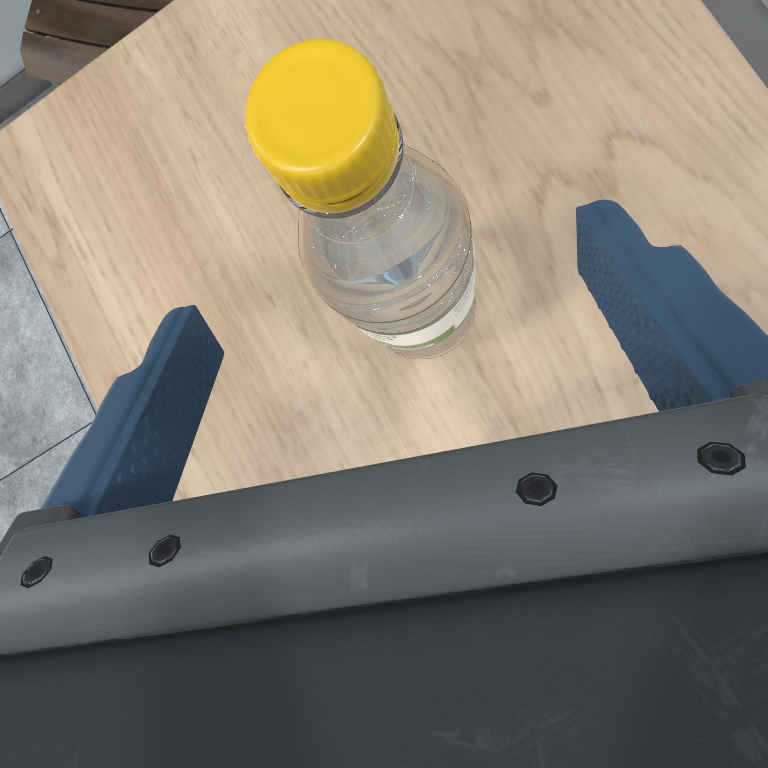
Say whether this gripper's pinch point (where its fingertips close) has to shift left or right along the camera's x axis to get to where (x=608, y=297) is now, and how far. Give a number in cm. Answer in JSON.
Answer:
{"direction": "right", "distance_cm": 5.4}

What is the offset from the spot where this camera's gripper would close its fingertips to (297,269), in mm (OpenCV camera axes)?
(-56, -46, 184)

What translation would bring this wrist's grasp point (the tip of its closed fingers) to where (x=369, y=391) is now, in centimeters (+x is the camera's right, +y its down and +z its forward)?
(-0.9, 3.3, 17.1)

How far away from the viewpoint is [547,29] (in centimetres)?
31.5

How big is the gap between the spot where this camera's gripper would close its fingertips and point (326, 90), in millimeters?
57

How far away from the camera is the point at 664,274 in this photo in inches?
4.10

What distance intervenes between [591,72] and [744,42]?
0.648 feet

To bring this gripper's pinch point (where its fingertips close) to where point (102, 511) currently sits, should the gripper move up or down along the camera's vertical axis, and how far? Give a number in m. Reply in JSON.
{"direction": "down", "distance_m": 0.054}

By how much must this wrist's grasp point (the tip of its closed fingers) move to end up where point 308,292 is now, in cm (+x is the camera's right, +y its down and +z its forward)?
(-4.8, -3.1, 18.2)

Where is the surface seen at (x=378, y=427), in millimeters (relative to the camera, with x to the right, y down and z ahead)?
(-3, 27, 320)

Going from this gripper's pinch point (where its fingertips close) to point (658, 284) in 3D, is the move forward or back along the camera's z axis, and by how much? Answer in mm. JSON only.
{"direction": "back", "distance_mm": 49}

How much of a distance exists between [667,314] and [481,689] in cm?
7.8

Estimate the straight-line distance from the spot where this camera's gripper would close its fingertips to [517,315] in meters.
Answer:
0.18

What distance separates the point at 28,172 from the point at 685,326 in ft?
1.48

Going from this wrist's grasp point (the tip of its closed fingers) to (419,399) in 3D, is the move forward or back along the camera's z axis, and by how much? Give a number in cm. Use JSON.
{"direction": "forward", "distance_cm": 16.5}

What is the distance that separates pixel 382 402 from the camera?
12.63 inches

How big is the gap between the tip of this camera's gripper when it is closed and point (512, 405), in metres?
0.18

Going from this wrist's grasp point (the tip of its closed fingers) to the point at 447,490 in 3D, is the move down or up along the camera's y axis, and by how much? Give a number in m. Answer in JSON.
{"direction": "down", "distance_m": 0.042}

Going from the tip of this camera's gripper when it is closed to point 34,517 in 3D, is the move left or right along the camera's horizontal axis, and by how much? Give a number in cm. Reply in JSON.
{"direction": "left", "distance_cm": 6.6}

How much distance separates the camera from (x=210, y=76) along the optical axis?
35.6 cm
